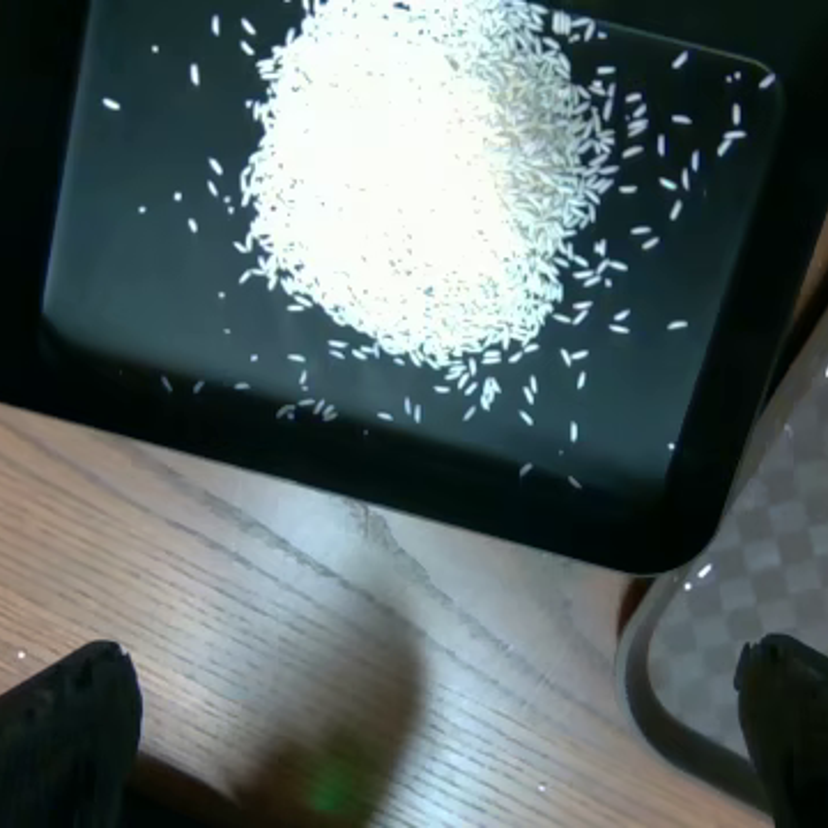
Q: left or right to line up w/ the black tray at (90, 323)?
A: left
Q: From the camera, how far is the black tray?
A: 28.8 centimeters
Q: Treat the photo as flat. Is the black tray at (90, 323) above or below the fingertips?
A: above
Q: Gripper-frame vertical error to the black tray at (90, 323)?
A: down: 2.3 centimeters
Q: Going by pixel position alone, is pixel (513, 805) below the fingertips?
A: yes
